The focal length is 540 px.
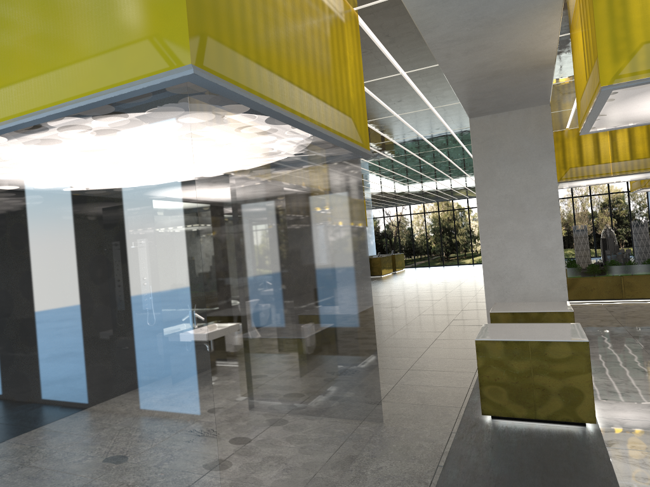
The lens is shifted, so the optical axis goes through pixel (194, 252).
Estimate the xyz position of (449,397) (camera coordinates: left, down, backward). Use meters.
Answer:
(-4.15, 2.37, -8.80)

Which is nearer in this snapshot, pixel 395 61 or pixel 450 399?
pixel 450 399

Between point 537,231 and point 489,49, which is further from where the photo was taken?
point 537,231

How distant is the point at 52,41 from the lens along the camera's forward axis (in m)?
4.47

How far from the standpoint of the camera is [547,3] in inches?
262

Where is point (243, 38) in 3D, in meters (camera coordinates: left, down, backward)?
(-0.42, -1.78, -4.52)

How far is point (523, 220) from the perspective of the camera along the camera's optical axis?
12.3 metres

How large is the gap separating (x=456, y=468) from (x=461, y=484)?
409mm

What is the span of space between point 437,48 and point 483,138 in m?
5.77

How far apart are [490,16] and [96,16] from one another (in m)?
5.42

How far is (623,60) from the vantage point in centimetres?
609

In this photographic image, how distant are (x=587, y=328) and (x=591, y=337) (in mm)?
1363

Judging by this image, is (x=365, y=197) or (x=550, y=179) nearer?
(x=550, y=179)

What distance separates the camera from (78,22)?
170 inches

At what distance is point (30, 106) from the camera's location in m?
4.63

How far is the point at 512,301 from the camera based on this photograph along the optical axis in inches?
492

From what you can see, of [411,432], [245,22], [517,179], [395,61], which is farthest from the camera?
[517,179]

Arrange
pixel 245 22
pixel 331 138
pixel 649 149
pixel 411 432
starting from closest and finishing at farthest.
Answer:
1. pixel 245 22
2. pixel 331 138
3. pixel 411 432
4. pixel 649 149

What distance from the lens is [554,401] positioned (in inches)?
277

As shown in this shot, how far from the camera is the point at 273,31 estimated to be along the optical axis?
5102mm

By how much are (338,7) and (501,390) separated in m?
5.56

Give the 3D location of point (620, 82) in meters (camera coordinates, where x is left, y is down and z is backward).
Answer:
(-4.82, -1.91, -6.10)

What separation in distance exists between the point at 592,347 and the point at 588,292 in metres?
8.41
